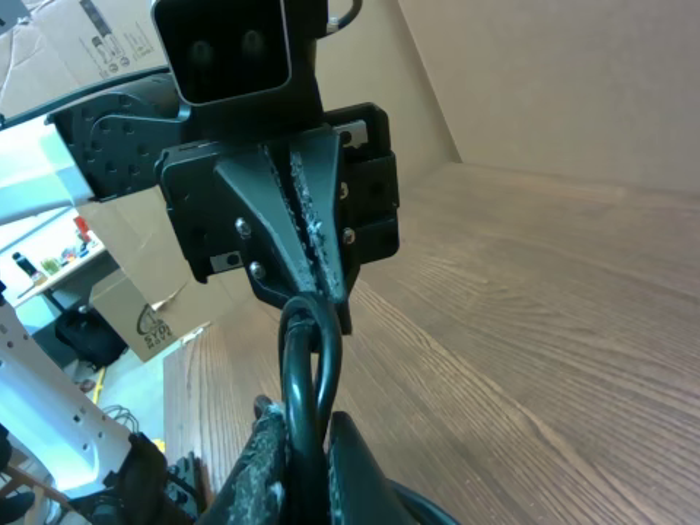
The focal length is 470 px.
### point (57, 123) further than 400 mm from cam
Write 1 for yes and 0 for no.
0

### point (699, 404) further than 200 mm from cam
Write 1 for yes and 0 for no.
1

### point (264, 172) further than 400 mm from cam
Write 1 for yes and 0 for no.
0

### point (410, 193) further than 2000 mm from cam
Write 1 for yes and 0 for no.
0

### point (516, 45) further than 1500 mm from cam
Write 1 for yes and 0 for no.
0

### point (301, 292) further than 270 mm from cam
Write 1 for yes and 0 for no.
0

